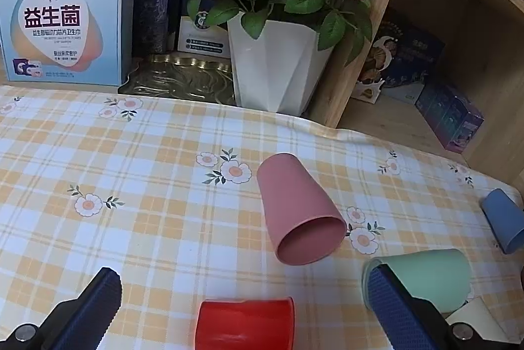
<question>Tap the pink cup located at <297, 211> on its left side, camera view. Does the pink cup located at <297, 211> end up farther or closer, relative to the mint-green cup located at <428, 278>?
[A] closer
[B] farther</question>
<answer>A</answer>
<question>Sweeping your gaze from the left side of the picture, which of the pink cup located at <297, 211> or the mint-green cup located at <428, 278> would you notice later?
[A] the pink cup
[B] the mint-green cup</question>
<answer>B</answer>
<question>To push the printed box located at <64, 22> off the farther of the photo's left and right edges, which side of it do I poke, right or left?
[A] left
[B] right</question>
<answer>A</answer>
